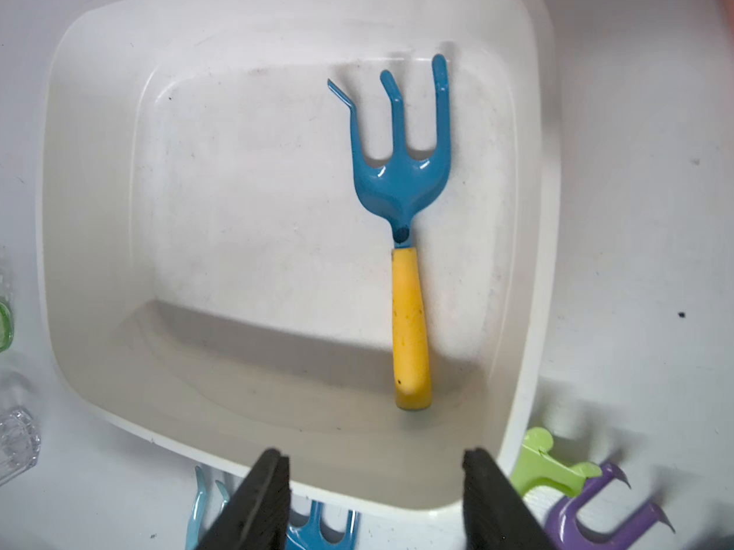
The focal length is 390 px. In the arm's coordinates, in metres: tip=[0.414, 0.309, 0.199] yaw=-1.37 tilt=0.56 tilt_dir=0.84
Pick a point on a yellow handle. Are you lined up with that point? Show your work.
Yellow handle: pixel (409, 324)
Going straight down, the gripper lands at: (468, 318)
Offset right in the image ≈ -0.035 m
Offset up in the image ≈ -0.002 m
Image right, in the arm's axes = (cos(yaw), sin(yaw)) = (cos(-1.37), sin(-1.37)) = (0.199, -0.980)
Image up, in the arm's axes = (-sin(yaw), cos(yaw)) = (0.980, 0.199)
Move = offset right * image right + offset up * image up = -0.035 * (0.199, -0.980) + (-0.002) * (0.980, 0.199) = (-0.009, 0.034) m
New position = tip + move = (0.414, 0.309) + (-0.009, 0.034) = (0.405, 0.343) m
Length of the move = sqrt((-0.009)^2 + 0.034^2) = 0.035 m
Lined up (within 0.02 m)? 0.035 >= 0.02, so no
